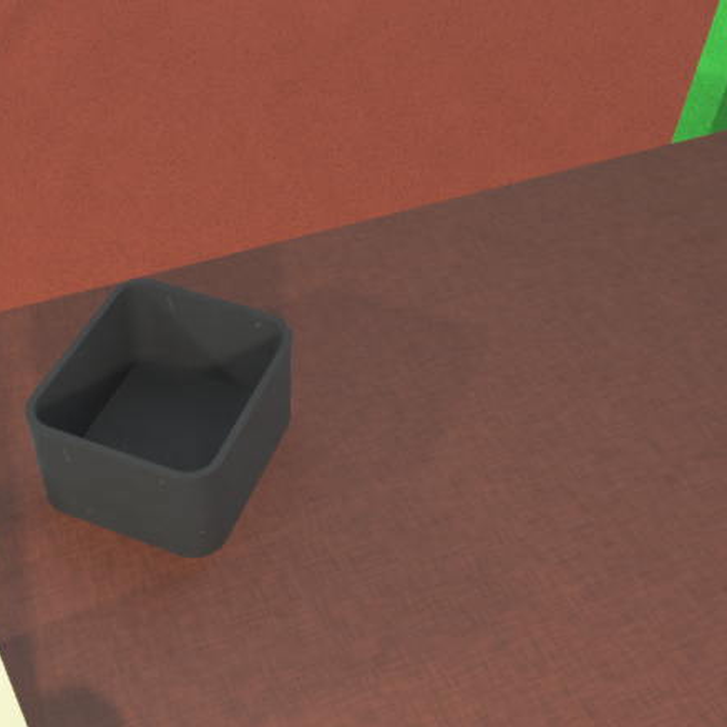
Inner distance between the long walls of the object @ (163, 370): 13.8 cm
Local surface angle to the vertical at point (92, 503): 0 deg
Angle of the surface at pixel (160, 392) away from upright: 90 deg
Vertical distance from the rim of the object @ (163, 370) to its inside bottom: 8.8 cm
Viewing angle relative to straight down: 44 deg
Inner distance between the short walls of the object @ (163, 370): 15.9 cm
